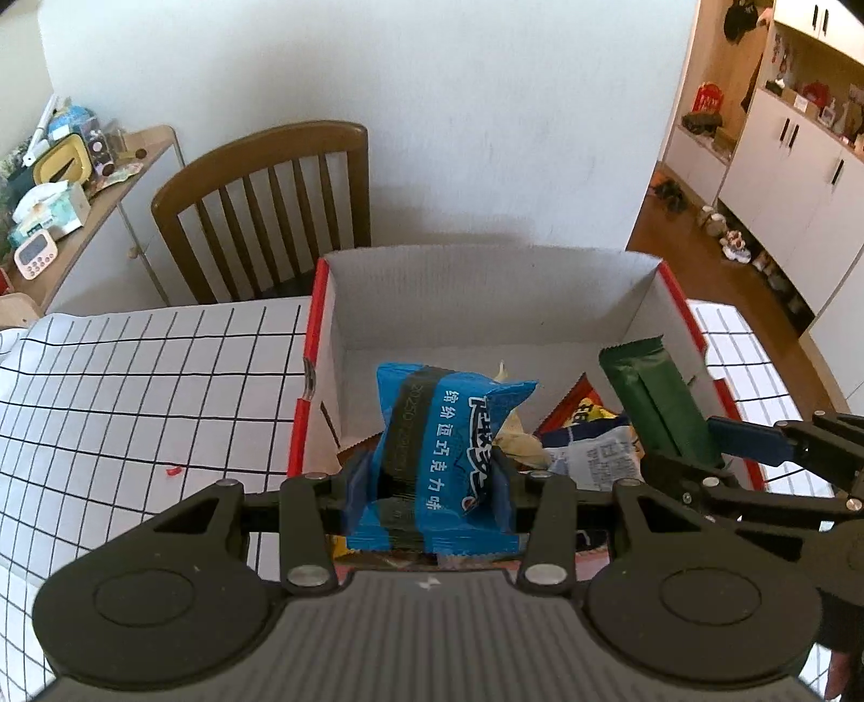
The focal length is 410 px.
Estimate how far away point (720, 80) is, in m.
1.664
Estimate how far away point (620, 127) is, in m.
0.851
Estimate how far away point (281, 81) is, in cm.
70.4
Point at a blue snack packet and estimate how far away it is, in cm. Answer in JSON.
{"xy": [430, 484], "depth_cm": 12.8}
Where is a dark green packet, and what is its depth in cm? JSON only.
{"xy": [640, 369], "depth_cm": 18.3}
